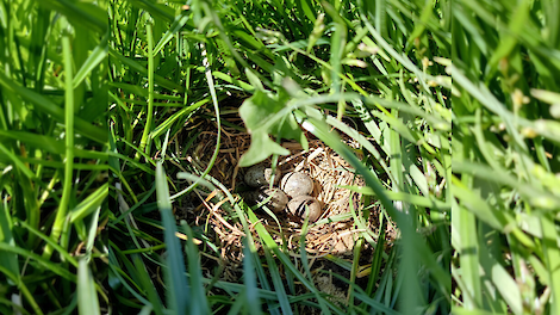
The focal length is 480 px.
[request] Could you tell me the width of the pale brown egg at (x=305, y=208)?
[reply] 0.015 m.
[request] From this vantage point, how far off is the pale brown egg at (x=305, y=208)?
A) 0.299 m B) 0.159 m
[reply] A)
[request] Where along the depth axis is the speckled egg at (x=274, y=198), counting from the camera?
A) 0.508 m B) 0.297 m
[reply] B)
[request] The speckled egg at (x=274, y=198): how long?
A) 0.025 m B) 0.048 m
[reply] A)
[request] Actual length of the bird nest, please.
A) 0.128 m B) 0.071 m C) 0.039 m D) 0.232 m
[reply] A)
